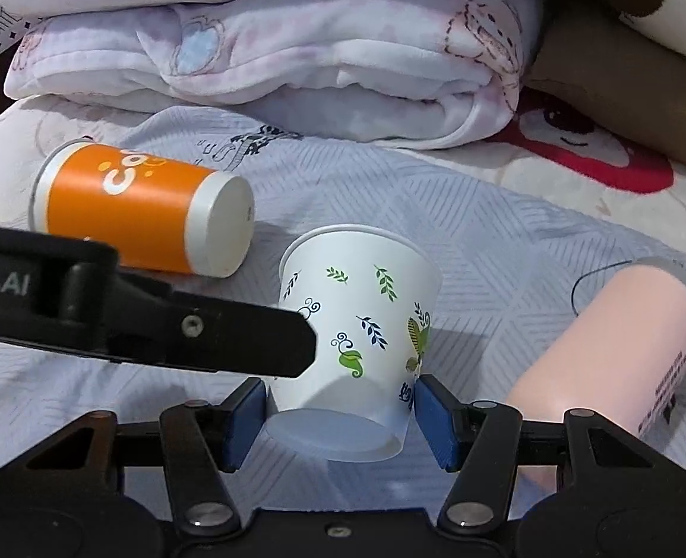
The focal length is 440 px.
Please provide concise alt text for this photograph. A black gripper holds a white paper cup with a leaf print above a bed, with an orange and white cup lying on its side to the left and a pale pink bottle-like container to the right.
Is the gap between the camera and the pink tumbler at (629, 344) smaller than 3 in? No
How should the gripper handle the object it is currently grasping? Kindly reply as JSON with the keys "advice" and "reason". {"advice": "Apply light, even pressure on both sides and lift slowly.", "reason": "The thin walls could be crushed by a strong grip."}
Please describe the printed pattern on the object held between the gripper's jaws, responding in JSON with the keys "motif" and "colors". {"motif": "small leaves, sprigs and curling swirls", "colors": ["green", "dark blue"]}
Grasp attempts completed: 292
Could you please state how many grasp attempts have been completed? A total of 292 grasp attempts have been completed.
